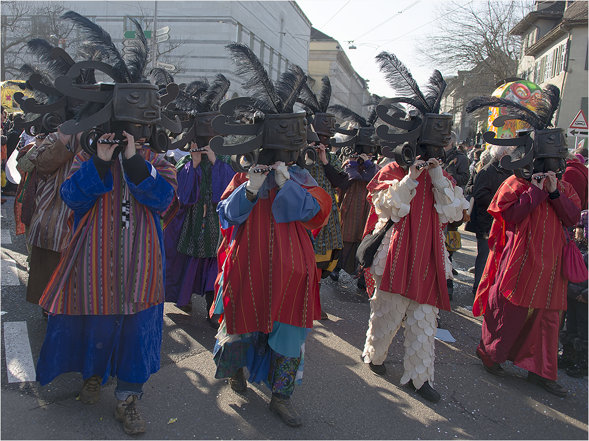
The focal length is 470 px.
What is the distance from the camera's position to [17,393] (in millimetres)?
3035

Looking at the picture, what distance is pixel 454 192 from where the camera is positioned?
3586 millimetres

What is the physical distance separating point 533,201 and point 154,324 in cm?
290

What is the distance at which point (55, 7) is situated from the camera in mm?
18266

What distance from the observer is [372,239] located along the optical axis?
12.6 ft

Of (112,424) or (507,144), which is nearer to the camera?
(112,424)

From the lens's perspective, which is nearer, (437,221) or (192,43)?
(437,221)

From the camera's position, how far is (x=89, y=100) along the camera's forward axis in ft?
8.69

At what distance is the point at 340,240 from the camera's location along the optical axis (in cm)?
483

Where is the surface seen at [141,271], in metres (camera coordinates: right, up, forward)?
(-0.90, -0.30, 2.77)

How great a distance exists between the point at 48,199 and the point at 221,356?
198 cm

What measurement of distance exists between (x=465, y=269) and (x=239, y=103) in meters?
5.50

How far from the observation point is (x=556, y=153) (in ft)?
12.1

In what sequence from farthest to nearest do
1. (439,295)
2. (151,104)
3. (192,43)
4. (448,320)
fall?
(192,43)
(448,320)
(439,295)
(151,104)

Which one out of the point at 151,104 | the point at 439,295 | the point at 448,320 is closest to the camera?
the point at 151,104

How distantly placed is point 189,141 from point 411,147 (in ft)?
7.02

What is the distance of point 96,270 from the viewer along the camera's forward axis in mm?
2713

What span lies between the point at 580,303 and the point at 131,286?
3.72 m

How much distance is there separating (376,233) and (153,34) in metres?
12.0

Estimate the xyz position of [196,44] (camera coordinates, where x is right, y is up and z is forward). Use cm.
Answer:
(-517, 929, 2489)

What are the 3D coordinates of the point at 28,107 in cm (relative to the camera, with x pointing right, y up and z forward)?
(-198, 84, 352)

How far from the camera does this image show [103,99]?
2678 millimetres

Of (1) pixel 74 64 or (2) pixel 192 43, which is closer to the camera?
(1) pixel 74 64
